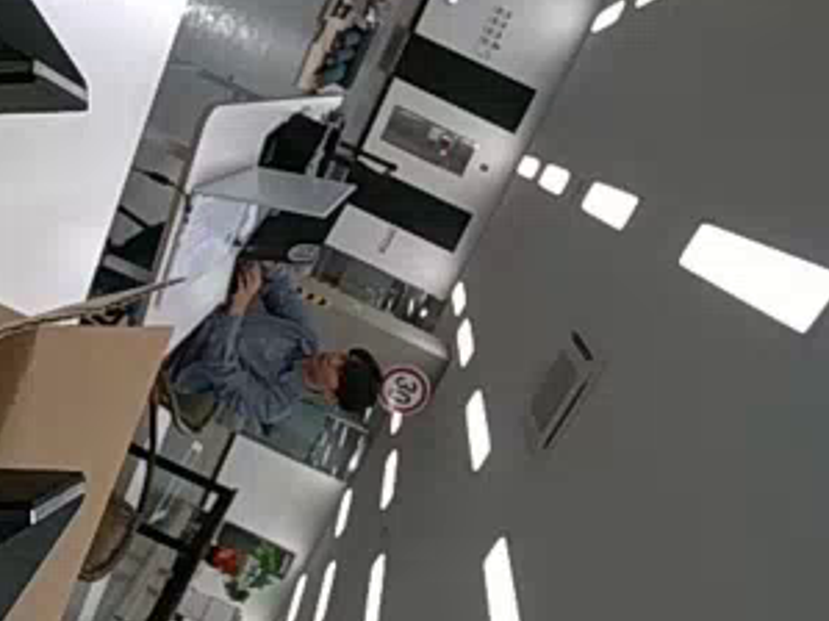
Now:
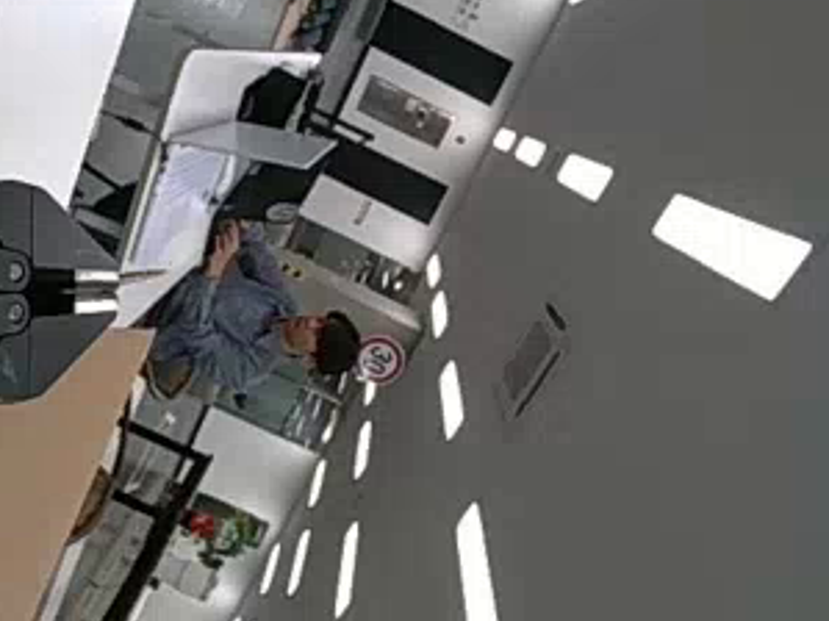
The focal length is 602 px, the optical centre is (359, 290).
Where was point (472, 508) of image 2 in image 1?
[500, 542]
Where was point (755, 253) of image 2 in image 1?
[786, 285]
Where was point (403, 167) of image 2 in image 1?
[426, 195]
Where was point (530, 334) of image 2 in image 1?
[556, 363]
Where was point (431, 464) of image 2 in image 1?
[458, 495]
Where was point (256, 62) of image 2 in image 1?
[278, 110]
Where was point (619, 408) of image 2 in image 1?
[649, 442]
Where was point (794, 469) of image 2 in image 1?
out of view
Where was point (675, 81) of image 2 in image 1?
[699, 109]
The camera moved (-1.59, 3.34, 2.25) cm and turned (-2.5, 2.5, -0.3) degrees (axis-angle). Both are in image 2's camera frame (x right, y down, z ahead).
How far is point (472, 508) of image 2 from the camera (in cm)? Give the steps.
Match in image 1: (500, 542)
Lens distortion: small
Without the rotation = (500, 542) rotated by (2.5, -2.5, 0.3) degrees = (469, 510)
Parallax in x = 469 - 472 = -3 px, too small to triangulate
Depth ≈ 425.4 cm
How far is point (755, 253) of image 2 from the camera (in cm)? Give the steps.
Match in image 1: (786, 285)
Lens distortion: small
Without the rotation = (786, 285) rotated by (2.5, -2.5, 0.3) degrees = (748, 261)
Parallax in y = 261 - 253 = 8 px, too small to triangulate
Depth ≈ 262.7 cm
